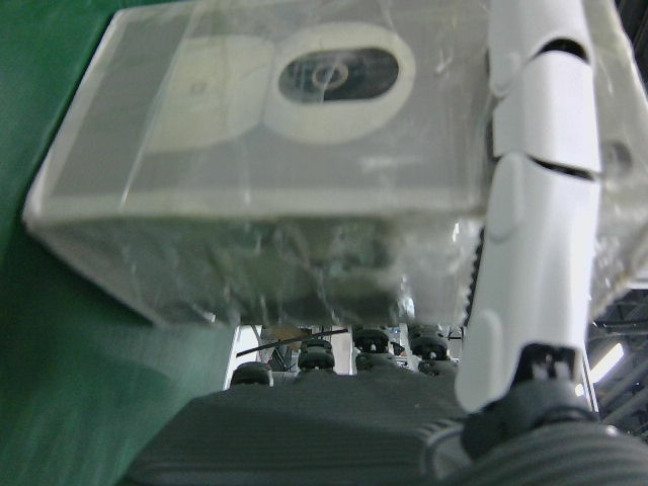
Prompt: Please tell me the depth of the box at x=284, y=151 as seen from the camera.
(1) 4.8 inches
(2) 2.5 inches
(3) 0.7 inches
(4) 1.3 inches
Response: (1) 4.8 inches

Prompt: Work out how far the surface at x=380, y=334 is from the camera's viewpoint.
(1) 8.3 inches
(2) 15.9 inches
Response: (1) 8.3 inches

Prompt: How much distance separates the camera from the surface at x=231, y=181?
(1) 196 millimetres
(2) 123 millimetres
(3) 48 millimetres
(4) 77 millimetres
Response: (2) 123 millimetres

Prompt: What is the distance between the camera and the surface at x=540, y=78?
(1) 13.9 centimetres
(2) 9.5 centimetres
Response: (2) 9.5 centimetres

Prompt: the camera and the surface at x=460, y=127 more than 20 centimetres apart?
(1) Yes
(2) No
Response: (2) No

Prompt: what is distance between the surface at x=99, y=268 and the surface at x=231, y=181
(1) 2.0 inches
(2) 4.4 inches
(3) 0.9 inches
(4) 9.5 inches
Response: (1) 2.0 inches

